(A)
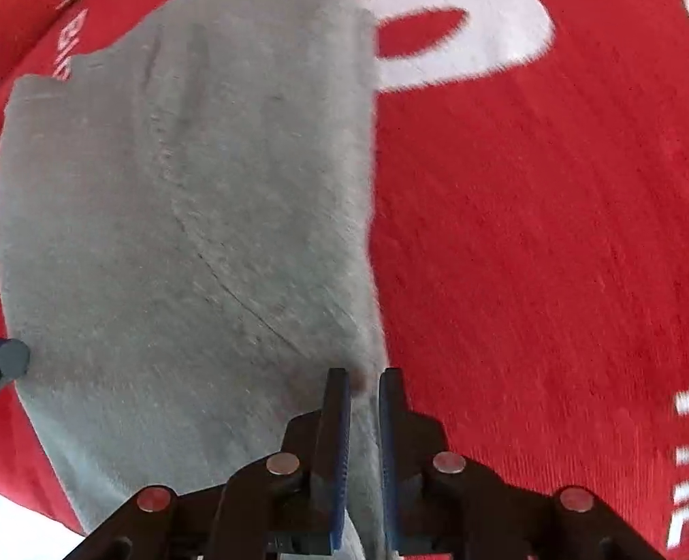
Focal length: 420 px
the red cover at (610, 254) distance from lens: 143 mm
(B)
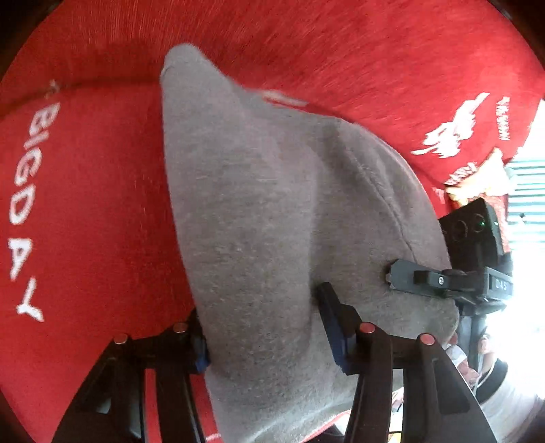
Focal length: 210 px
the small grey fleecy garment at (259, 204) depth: 102 mm
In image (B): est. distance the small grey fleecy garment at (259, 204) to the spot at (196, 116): 59 mm
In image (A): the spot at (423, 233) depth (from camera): 165 mm
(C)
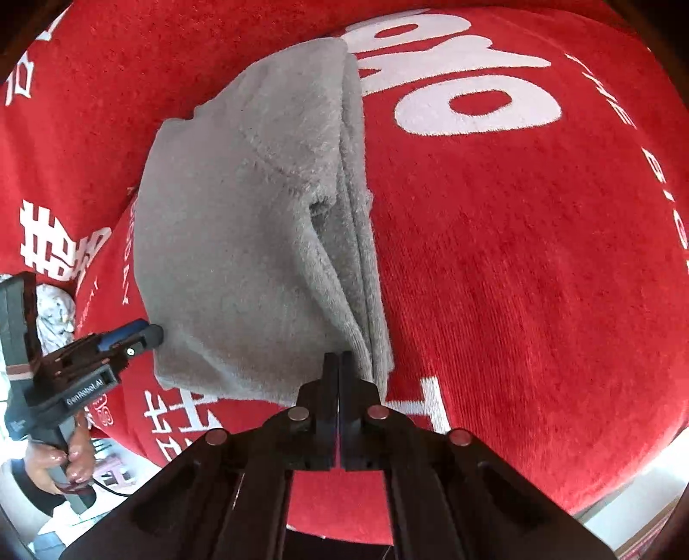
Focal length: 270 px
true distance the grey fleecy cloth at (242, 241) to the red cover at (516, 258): 168 mm
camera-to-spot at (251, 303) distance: 167 mm
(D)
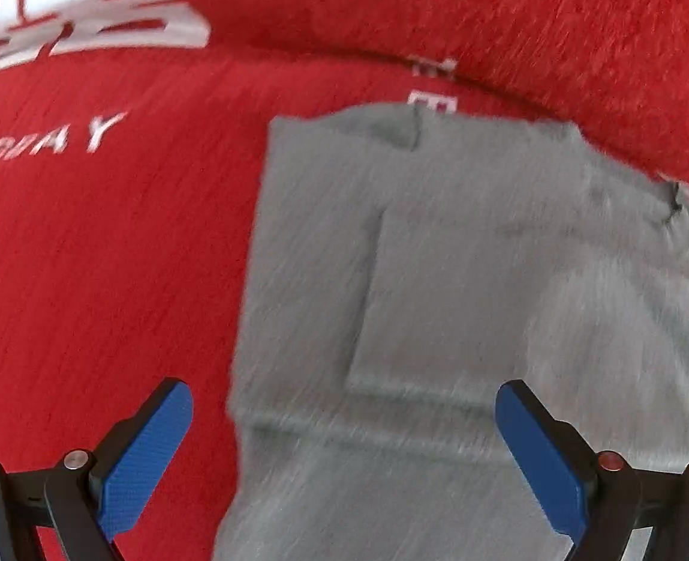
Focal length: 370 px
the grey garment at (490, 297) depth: 160 mm
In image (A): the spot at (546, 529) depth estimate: 63 mm
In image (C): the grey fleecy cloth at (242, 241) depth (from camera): 172 mm
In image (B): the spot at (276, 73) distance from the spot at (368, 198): 143 mm
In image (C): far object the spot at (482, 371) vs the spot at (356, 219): the spot at (356, 219)
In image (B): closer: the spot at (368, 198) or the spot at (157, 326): the spot at (157, 326)
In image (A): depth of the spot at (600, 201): 144 mm
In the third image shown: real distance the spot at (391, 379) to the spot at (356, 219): 89 mm
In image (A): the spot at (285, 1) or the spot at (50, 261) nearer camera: the spot at (285, 1)
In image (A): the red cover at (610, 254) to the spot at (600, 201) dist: 22 mm
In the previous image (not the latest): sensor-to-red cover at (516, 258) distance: 115 mm
